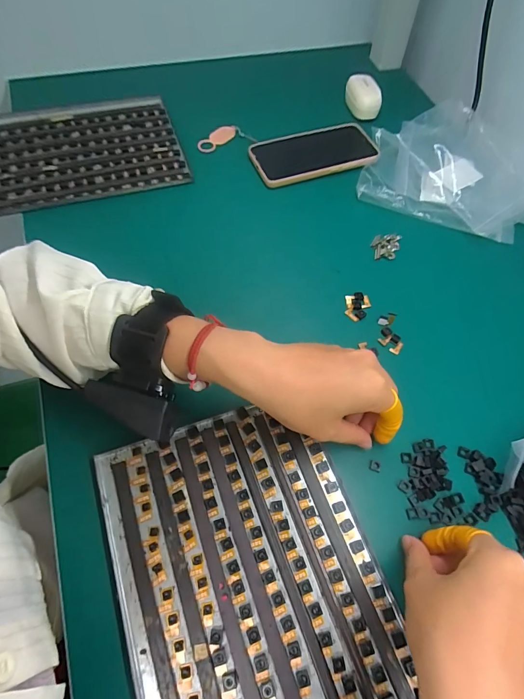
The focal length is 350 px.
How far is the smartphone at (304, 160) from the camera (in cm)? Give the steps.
Opposite edges: (254, 168), (373, 141)
Physical span across the line of sight ~ 15.9 cm
Apparent span = sqrt((373 - 254)**2 + (168 - 141)**2) = 122 px
Distance = focal length * physical span / apparent span = 350 * 15.9 / 122 = 45.6 cm
